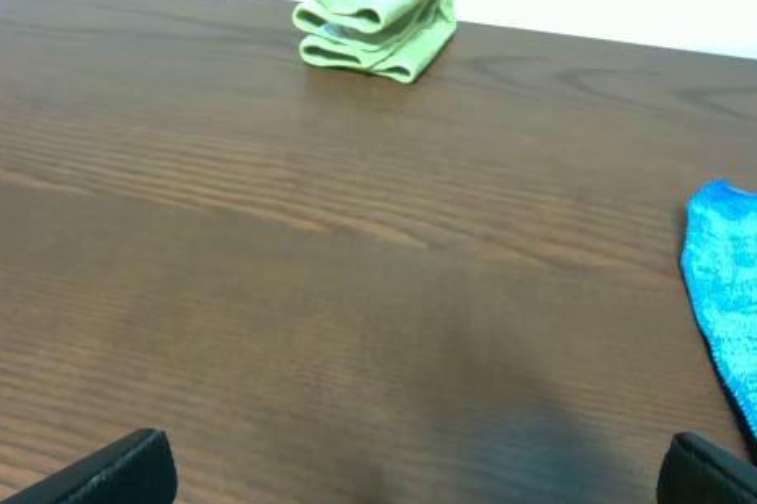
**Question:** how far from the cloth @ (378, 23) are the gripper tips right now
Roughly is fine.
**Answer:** 0.41 meters.

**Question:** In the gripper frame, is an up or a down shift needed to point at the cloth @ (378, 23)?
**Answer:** Up.

